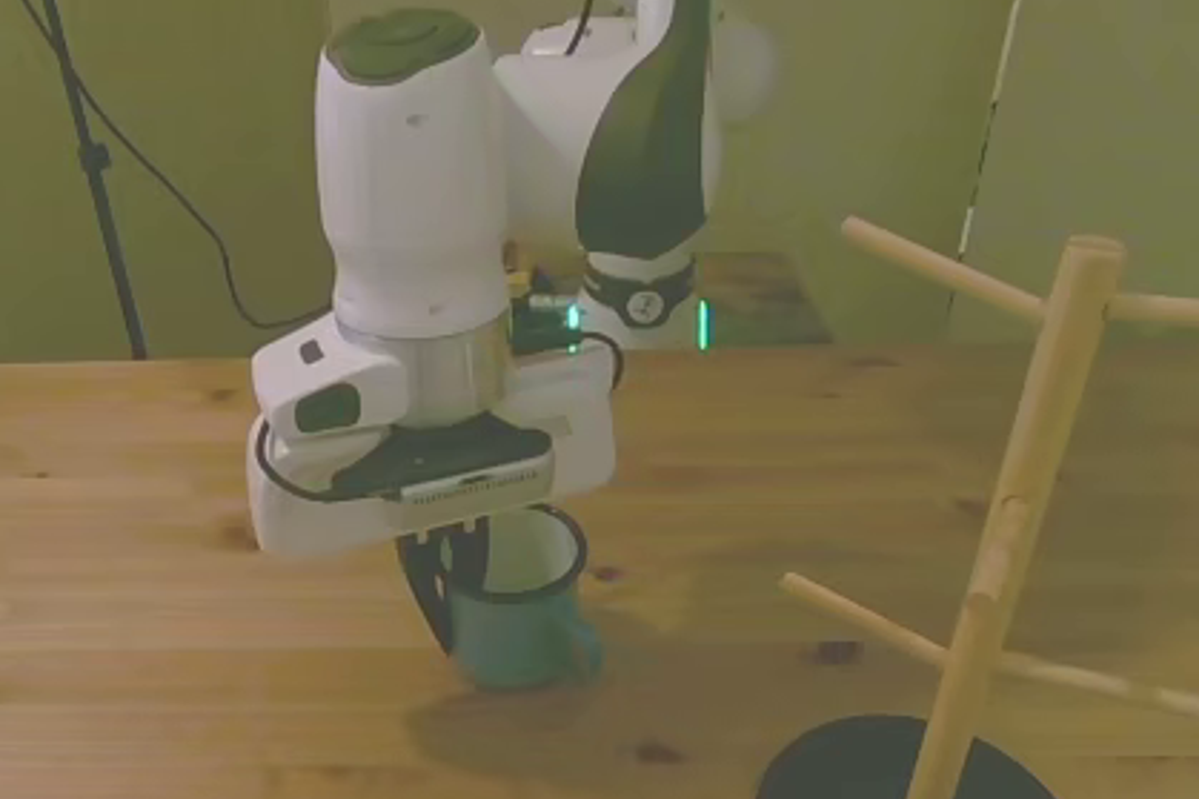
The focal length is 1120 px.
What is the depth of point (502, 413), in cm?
58.0
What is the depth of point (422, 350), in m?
0.520
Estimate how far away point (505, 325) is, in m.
0.545
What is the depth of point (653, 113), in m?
0.518
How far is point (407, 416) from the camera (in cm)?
53.8
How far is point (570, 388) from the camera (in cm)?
58.5
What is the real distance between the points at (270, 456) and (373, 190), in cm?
14.1
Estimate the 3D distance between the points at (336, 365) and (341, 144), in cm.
10.5
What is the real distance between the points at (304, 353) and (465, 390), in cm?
8.2
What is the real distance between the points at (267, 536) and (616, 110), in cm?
27.0
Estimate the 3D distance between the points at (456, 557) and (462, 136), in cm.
24.3
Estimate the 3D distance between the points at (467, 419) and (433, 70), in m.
0.173
